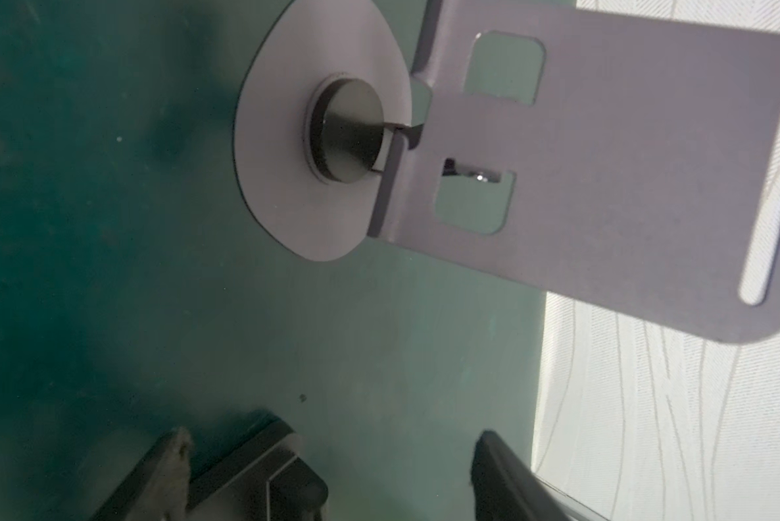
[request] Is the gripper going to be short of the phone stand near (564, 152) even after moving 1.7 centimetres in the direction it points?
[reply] yes
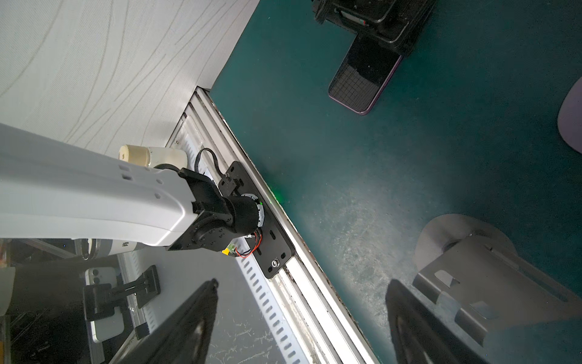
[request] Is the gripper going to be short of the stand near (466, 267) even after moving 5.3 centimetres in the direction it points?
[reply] no
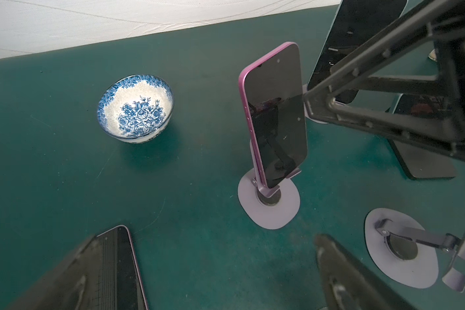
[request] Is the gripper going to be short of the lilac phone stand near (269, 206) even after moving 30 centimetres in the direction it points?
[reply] no
